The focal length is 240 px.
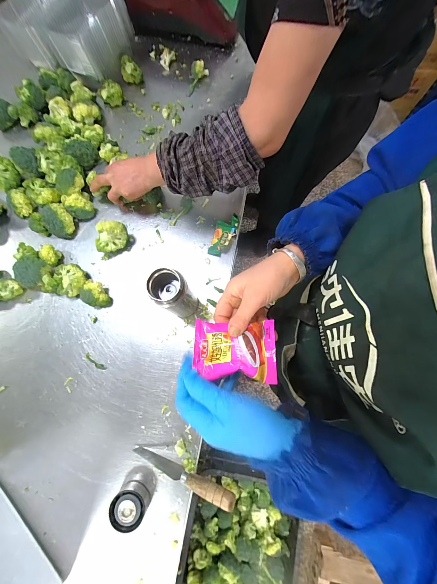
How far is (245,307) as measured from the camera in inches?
11.17

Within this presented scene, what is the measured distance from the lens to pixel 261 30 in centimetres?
45.1

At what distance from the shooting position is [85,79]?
2.069 feet

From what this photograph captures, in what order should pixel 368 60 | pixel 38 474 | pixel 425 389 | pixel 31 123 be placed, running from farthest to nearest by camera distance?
1. pixel 31 123
2. pixel 38 474
3. pixel 368 60
4. pixel 425 389

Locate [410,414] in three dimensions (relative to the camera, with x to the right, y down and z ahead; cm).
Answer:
(14.3, 9.1, 17.7)

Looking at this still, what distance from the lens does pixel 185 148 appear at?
15.46 inches

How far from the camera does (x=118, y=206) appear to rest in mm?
572

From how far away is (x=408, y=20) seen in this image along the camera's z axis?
38.0 cm

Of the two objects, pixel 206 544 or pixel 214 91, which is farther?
pixel 206 544

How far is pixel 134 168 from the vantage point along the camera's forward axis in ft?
1.572

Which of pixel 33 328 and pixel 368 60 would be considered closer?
pixel 368 60

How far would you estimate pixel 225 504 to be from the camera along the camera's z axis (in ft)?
1.229

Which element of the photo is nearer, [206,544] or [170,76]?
[170,76]

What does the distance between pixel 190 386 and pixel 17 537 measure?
1.596 ft

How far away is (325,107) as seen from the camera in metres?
0.500

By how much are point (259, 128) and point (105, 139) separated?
45.5 cm

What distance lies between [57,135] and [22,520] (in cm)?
81.3

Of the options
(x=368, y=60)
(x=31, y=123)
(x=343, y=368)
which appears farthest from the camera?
(x=31, y=123)

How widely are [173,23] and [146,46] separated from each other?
94 mm

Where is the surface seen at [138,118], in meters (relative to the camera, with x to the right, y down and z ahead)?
(-0.217, -0.468, 0.640)

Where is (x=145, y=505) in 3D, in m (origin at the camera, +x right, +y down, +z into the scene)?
(-0.136, 0.395, 0.438)

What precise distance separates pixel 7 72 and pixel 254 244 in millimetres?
1175

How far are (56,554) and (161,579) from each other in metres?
0.194
